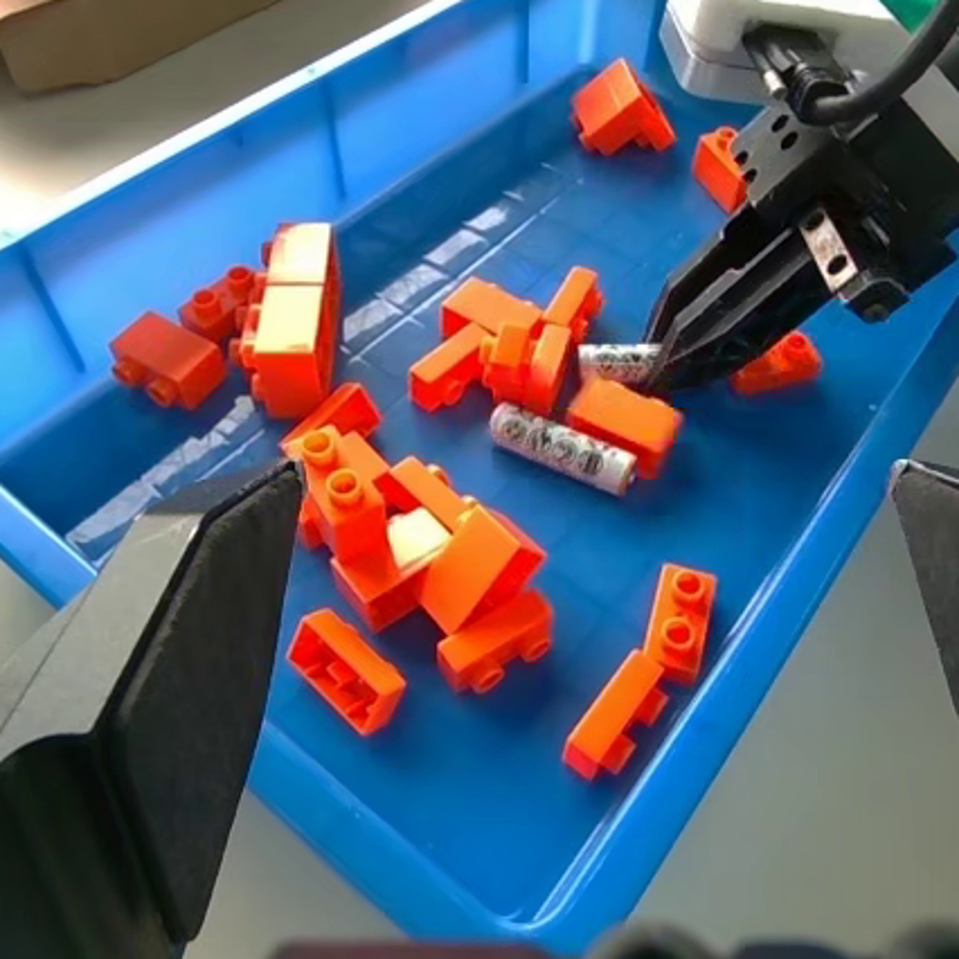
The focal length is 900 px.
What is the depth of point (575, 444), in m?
0.255
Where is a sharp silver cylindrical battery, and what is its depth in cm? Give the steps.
Location: (525, 433)
Edge pixels: (492, 419), (633, 479)
Size in the image = √((633 − 492)² + (479 − 419)²) = 153 px
Physical size ≈ 4.4 cm
Distance from the camera = focal length × physical size ÷ size in the image = 900 × 4.4 ÷ 153 = 25.9 cm
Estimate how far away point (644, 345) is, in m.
0.278
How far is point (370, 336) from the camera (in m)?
0.292
